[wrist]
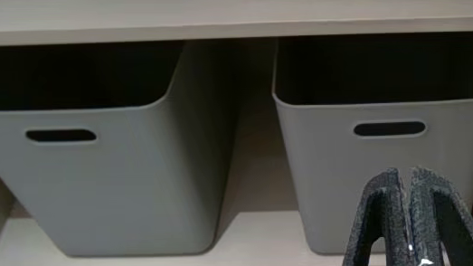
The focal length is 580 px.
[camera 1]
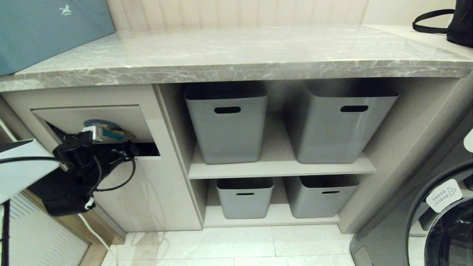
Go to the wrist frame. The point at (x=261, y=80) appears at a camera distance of 1111 millimeters.
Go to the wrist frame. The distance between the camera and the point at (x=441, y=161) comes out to 665 millimeters.
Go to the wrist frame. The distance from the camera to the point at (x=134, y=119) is 691 millimeters.
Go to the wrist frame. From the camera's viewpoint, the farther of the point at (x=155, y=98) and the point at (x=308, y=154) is the point at (x=155, y=98).
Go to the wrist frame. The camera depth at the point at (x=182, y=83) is 742 millimeters.
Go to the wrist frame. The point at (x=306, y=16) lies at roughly 565 millimeters from the camera.
